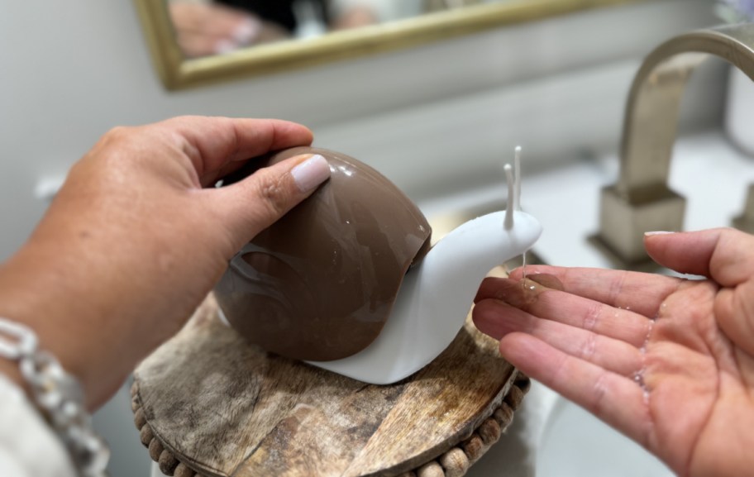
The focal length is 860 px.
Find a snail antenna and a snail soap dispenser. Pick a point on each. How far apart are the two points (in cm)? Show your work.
Snail antenna: at (509, 197), depth ≈ 41.0 cm
Snail soap dispenser: at (364, 276), depth ≈ 41.7 cm
Difference in the image plane ≈ 8.0 cm
Depth difference = 41.7 − 41.0 = 0.7 cm
Distance = √(difference in the image plane² + depth difference²) = √(8.0² + 0.7²) = 8.0 cm
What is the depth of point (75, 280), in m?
0.362
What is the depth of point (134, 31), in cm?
59.6
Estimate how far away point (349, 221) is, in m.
0.414
